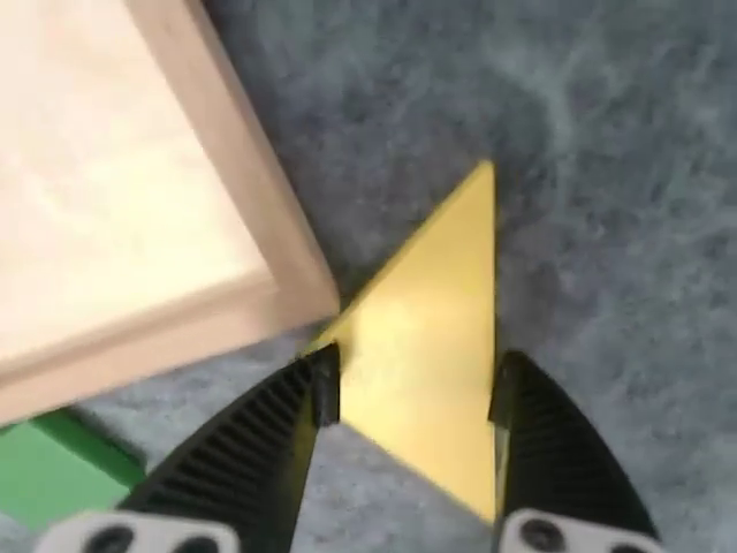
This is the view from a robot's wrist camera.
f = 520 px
Prompt: Find the yellow triangle and give the pixel. It may not be in the frame, in which case answer "can't see it".
Response: 431,346

Prompt: Depth estimate for pixel 153,100, please. Reply in plain English.
Response: About 96 millimeters from the camera.

Prompt: Checking: how far is pixel 15,123 from my camera right now? Reply in plain English.
Response: It's roughly 98 millimeters from the lens.

